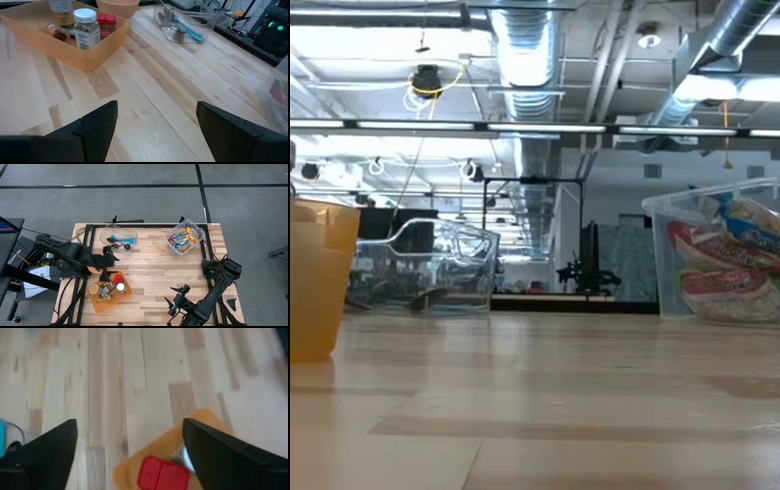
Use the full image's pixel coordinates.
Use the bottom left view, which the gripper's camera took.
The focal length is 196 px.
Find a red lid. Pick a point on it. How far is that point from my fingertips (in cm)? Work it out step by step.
Where the fingertips would meet: at (133, 428), depth ≈ 11.0 cm
Red lid: at (162, 476), depth ≈ 26.2 cm
Forward = object depth - fingertip depth = 26.2 - 11.0 = 15.2 cm
Right of the fingertips ≈ 5.4 cm
Down from the fingertips ≈ 9.2 cm
Straight-line distance = sqrt(forward^2 + right^2 + down^2) = sqrt(15.2^2 + 5.4^2 + 9.2^2) = 18.6 cm
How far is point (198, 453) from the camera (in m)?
0.090
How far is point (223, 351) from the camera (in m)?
0.399
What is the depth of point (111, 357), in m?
0.432
